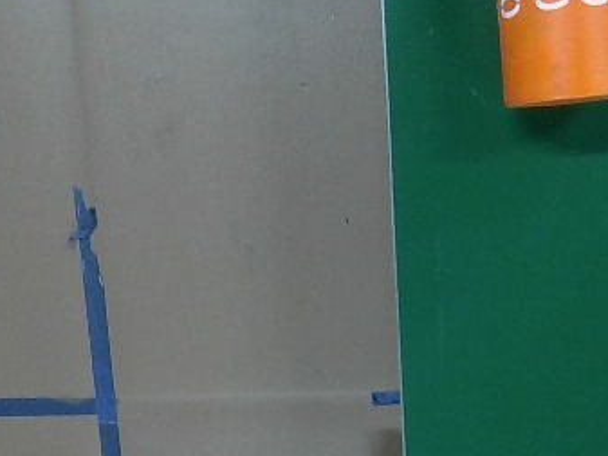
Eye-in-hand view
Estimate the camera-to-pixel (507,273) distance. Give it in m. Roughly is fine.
Pixel (507,273) has a depth from the camera of 0.33 meters.

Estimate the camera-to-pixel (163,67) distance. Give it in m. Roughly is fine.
Pixel (163,67) has a depth from the camera of 0.42 meters.

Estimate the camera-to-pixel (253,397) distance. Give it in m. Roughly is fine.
Pixel (253,397) has a depth from the camera of 0.43 meters.

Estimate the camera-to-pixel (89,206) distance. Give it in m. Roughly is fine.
Pixel (89,206) has a depth from the camera of 0.43 meters.

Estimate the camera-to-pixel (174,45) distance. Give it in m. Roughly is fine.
Pixel (174,45) has a depth from the camera of 0.41 meters.

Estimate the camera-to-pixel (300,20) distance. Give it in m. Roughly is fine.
Pixel (300,20) has a depth from the camera of 0.40 meters.

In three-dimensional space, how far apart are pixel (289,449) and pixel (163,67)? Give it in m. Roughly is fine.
Straight-line distance, pixel (289,449) to pixel (163,67): 0.20 meters.

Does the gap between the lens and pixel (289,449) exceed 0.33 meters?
yes

